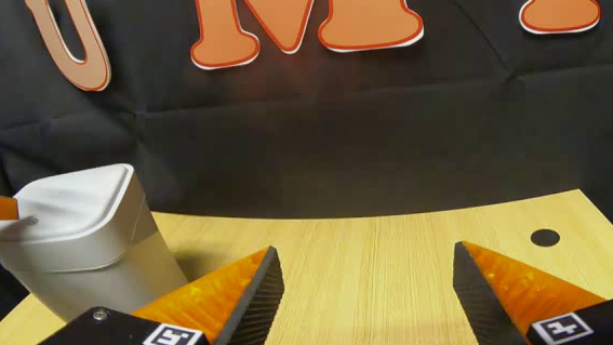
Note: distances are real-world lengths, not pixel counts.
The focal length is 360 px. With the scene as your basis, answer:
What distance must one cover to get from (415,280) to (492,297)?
362 mm

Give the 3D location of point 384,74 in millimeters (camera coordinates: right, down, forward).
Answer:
(104, -149, 442)

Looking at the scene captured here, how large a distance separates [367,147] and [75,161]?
24.47 inches

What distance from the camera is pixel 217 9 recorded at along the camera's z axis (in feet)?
1.37

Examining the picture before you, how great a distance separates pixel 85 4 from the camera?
1.445ft

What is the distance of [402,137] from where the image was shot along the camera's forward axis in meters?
0.49

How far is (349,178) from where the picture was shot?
1.807 ft

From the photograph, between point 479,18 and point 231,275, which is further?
point 479,18

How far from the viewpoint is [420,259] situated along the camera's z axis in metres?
0.47

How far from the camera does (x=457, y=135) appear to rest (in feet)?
1.57

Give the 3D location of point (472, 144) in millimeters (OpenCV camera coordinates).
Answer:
(250, -40, 483)

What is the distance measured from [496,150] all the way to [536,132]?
0.07 m

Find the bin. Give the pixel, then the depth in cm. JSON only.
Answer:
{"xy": [76, 244], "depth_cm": 28.0}

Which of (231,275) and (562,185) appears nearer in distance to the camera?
(231,275)

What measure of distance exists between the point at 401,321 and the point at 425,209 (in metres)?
0.25

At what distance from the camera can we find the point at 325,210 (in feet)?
1.95

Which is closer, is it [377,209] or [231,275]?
[231,275]

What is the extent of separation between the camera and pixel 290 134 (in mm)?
520
